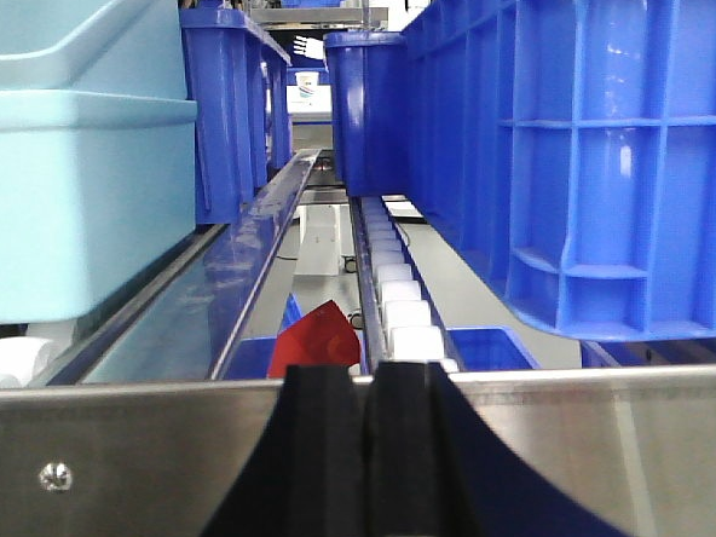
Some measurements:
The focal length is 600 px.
[request] Please compute the straight-line distance between the large dark-blue crate at <589, 142> and the spot at <115, 42>. (Unit: cm) Format: JSON
[reply] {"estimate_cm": 24.0}
[request] Where along the depth axis is the rail at <577, 457>, counting from the camera (cm)? Format: JSON
[reply] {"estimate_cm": 16.6}
[request] Find the depth of the large dark-blue crate at <589, 142>. (Unit: cm) Format: JSON
[reply] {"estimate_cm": 22.0}
[request] what is distance of the white roller at <15, 359> to the camera
(Unit: cm) Format: JSON
[reply] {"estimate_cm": 25.5}
[request] Guess how far the stacked pale bins at <75, 190> is from the lens. (Unit: cm) Format: JSON
[reply] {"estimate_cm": 26.3}
